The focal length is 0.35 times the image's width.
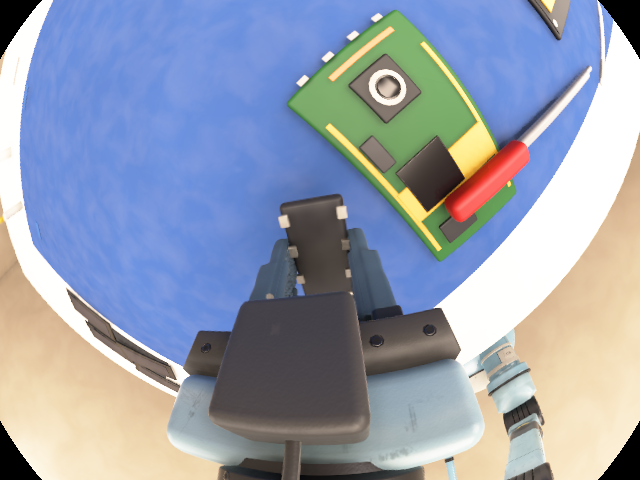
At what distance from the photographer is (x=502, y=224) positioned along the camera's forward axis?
238 millimetres

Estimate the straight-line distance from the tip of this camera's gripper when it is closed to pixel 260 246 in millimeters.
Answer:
123

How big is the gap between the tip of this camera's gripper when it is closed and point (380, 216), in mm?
108

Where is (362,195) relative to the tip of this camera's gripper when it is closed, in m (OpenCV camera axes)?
(0.043, -0.053, 0.067)

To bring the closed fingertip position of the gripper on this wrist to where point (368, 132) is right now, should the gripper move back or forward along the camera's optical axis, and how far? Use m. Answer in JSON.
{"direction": "forward", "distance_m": 0.025}

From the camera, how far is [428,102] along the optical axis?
164 mm

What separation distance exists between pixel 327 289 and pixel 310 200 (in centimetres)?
7.2

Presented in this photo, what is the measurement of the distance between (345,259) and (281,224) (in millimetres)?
51

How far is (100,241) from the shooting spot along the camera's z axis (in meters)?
0.257

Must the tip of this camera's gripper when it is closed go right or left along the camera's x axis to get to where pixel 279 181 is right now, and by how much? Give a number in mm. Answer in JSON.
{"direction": "left", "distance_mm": 42}

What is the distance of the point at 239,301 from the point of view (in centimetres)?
30.9

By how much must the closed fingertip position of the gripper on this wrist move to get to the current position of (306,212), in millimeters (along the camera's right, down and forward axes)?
(-9, -24, -23)

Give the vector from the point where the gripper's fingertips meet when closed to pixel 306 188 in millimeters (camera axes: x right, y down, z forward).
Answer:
(-15, -60, 63)

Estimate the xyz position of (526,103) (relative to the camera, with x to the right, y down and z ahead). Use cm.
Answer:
(25.6, -16.9, 14.9)

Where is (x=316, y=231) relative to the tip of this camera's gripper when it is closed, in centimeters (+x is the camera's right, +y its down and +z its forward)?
(-0.3, -1.3, -1.7)

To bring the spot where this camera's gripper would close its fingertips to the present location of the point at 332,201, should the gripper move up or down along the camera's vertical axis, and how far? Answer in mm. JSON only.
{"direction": "up", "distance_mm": 30}

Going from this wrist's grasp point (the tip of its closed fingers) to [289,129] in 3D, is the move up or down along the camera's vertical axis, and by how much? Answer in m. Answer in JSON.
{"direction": "up", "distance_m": 0.112}

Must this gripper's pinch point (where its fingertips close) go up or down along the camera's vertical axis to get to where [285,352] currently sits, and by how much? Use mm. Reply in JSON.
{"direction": "down", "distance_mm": 16}

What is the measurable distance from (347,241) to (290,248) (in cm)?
3.8

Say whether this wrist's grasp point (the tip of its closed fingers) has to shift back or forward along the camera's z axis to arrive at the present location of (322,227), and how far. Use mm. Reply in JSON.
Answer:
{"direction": "back", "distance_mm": 18}
